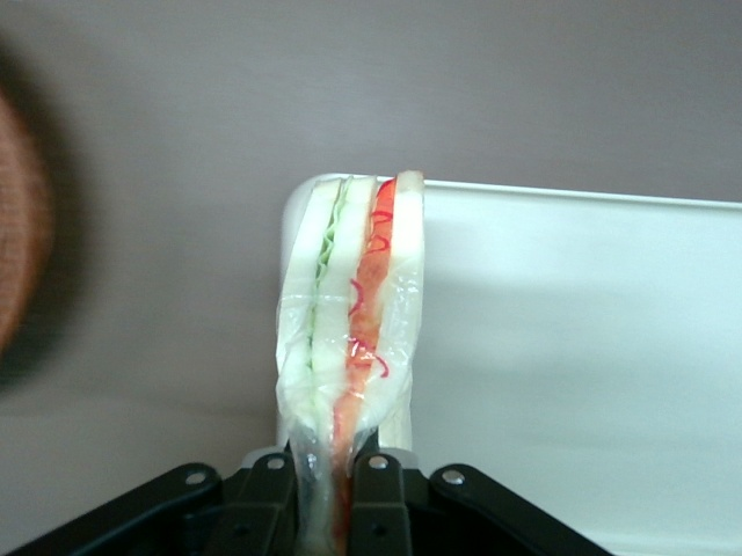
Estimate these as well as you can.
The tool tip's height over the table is 156mm.
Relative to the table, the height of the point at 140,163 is 0mm.
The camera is 306mm above the table.
